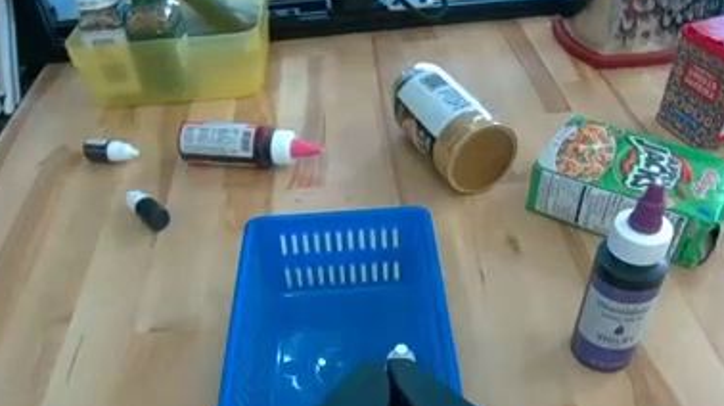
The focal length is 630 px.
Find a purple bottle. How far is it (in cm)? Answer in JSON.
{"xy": [633, 257], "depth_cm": 29.7}
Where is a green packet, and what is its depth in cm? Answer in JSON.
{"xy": [602, 161], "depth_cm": 42.4}
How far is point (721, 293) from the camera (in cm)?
38.7
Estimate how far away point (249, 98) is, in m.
0.614
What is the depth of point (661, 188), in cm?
28.2
